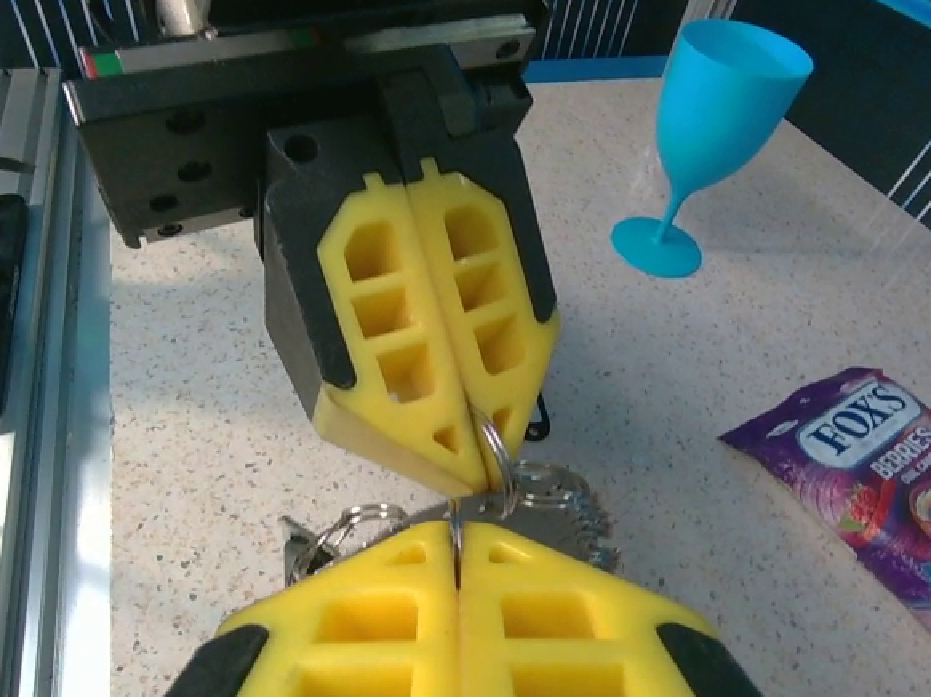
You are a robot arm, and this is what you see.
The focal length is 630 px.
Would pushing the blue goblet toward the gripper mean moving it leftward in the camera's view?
yes
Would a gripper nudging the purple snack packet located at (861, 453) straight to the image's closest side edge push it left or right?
right
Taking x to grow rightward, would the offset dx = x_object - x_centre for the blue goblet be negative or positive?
positive
